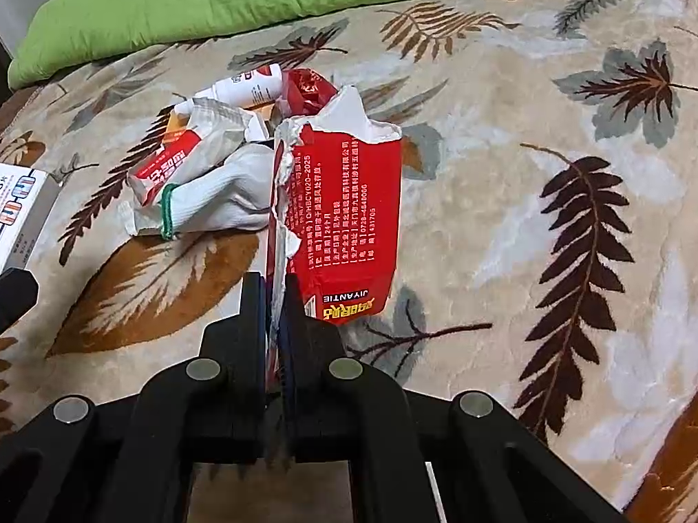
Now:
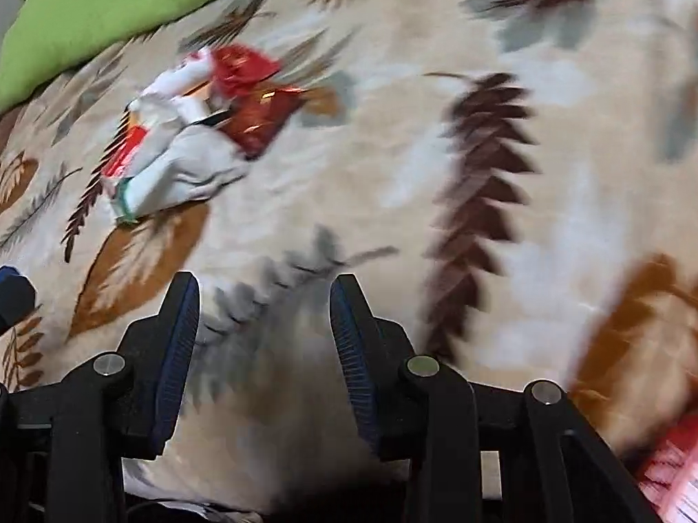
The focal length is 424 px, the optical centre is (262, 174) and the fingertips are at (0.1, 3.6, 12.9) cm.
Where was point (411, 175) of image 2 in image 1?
[505, 247]
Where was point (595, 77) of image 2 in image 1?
[681, 177]
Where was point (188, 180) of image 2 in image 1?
[243, 204]
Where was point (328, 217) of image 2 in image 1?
[412, 280]
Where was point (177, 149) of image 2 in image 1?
[241, 165]
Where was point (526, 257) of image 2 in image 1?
[622, 346]
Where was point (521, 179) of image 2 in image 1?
[619, 267]
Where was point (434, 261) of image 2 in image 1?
[529, 341]
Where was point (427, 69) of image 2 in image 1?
[521, 139]
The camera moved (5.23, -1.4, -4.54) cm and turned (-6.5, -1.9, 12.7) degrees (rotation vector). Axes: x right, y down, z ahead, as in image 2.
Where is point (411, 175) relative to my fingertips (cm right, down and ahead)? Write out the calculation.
Same point in image 1: (505, 247)
Lens distortion: too large to triangulate
Estimated depth ~ 23.8 cm
Right of the camera ~ 8.8 cm
Down from the camera ~ 0.0 cm
From the fingertips = (right, down, depth) - fingertips = (8.8, 0.0, 23.8) - (0.1, 3.6, 12.9) = (8.7, -3.6, 10.9) cm
Between the fingers? no
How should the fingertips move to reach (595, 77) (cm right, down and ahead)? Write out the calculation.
Same point in image 1: (681, 177)
Lens distortion: too large to triangulate
Estimated depth ~ 19.7 cm
Right of the camera ~ 20.6 cm
Down from the camera ~ -6.0 cm
From the fingertips = (right, down, depth) - fingertips = (20.6, -6.0, 19.7) - (0.1, 3.6, 12.9) = (20.5, -9.6, 6.8) cm
Between the fingers? no
